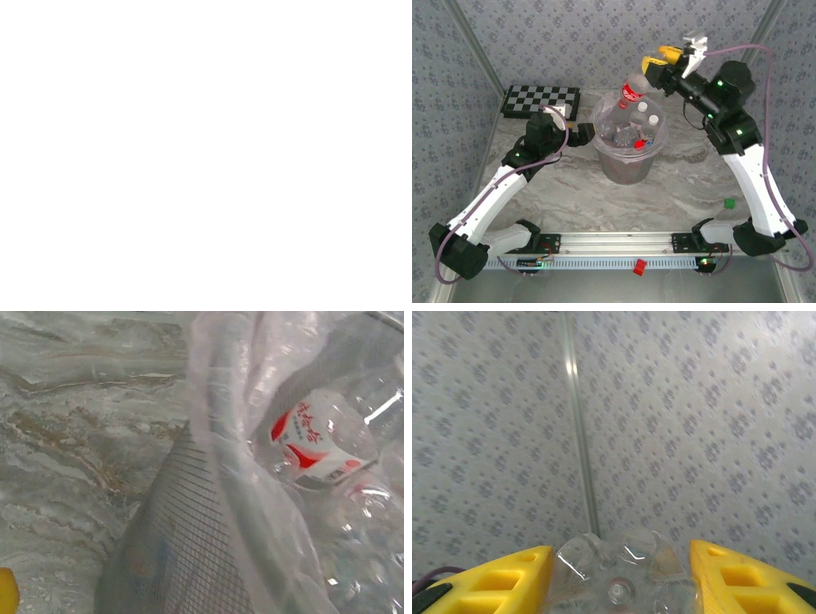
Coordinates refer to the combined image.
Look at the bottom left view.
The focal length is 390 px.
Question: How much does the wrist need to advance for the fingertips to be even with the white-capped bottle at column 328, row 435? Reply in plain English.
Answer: The gripper's remaining advance to be level with the white-capped bottle at column 328, row 435 is 16.8 cm.

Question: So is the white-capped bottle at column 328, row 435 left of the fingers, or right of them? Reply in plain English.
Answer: From the hand's current position, the white-capped bottle at column 328, row 435 is to the right.

